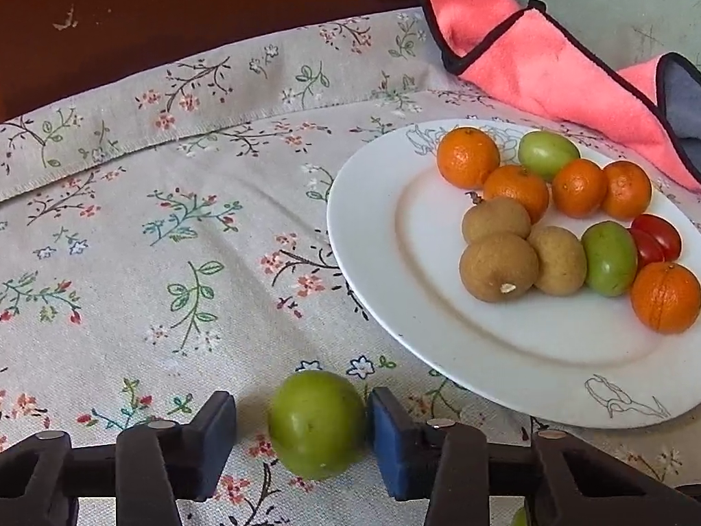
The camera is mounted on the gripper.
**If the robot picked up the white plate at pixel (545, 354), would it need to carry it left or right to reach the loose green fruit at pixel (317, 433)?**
left

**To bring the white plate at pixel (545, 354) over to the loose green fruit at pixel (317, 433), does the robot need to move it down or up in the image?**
down

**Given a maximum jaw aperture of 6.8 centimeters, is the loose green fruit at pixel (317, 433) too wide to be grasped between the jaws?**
no

